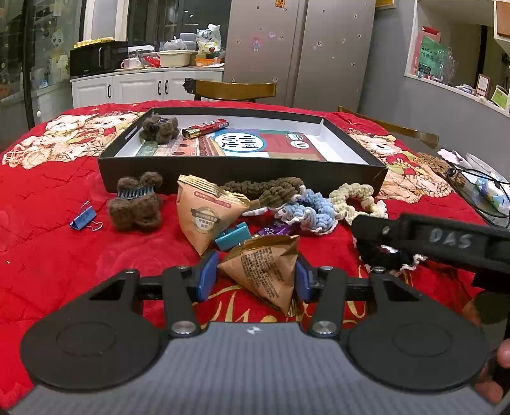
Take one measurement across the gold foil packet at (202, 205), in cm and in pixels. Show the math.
Actual size ≈ 5.2 cm
Opposite edges: (178, 180), (225, 228)
Size in pixels = sqrt((225 - 178)^2 + (228 - 180)^2) = 67 px
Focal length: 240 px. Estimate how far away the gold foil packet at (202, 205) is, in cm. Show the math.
Distance = focal length * actual size / size in pixels = 240 * 5.2 / 67 = 18.6 cm
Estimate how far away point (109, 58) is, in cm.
139.4
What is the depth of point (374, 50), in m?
1.251
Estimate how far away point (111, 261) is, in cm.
15.1
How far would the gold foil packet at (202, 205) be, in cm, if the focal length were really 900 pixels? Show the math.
Distance = focal length * actual size / size in pixels = 900 * 5.2 / 67 = 69.9 cm
